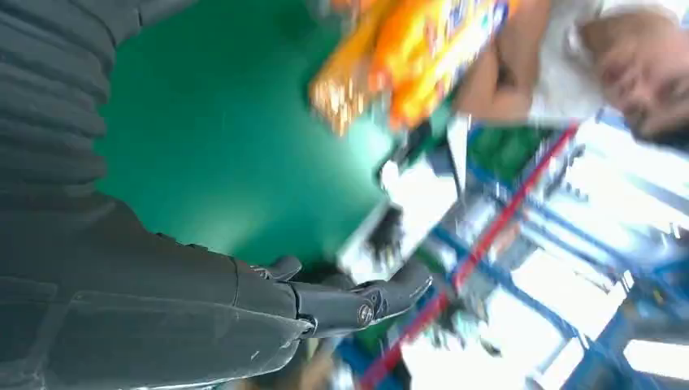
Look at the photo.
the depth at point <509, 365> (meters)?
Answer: It's 4.087 meters away.
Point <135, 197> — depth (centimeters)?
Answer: That's 34.5 centimeters.
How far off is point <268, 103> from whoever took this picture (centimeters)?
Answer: 40.2 centimeters from the camera.
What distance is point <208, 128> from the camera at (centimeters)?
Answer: Around 36.2 centimeters.
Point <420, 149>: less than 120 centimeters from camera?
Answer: Yes
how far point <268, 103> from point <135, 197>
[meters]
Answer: roughly 0.170 meters
